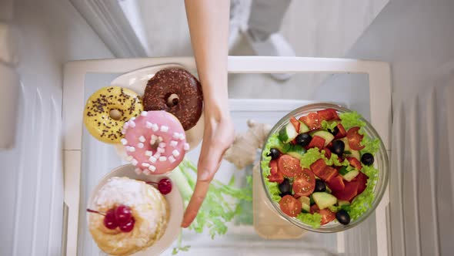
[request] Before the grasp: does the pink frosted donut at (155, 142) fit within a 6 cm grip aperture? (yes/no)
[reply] No.
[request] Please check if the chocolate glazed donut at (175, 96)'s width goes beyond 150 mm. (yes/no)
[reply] No.
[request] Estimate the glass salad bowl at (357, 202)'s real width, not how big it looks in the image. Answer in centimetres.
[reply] I'd estimate 18.6 cm.
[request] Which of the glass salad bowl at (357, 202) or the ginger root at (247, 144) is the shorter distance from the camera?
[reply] The glass salad bowl sits closer.
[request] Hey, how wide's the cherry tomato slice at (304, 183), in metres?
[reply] About 0.040 m.
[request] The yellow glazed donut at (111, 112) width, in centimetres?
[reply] It's about 8.9 cm across.
